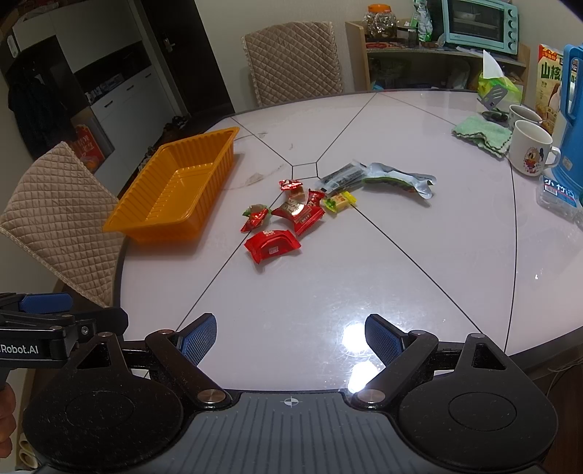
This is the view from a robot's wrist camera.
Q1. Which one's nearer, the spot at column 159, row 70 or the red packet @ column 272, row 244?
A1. The red packet @ column 272, row 244

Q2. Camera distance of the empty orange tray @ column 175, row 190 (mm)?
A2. Approx. 539 millimetres

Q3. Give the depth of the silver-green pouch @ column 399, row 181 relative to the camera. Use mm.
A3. Approx. 375 millimetres

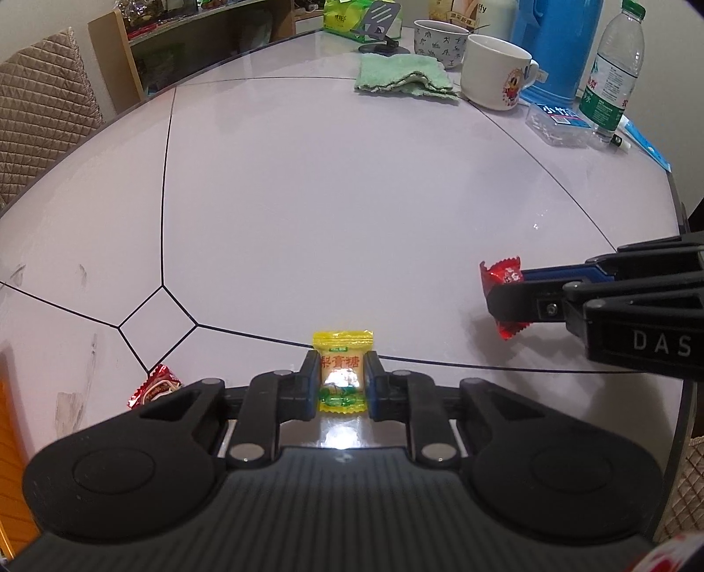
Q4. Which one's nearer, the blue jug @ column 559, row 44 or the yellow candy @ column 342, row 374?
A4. The yellow candy

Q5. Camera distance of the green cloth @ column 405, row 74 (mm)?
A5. Approx. 330 millimetres

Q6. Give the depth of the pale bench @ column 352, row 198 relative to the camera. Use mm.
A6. Approx. 246 millimetres

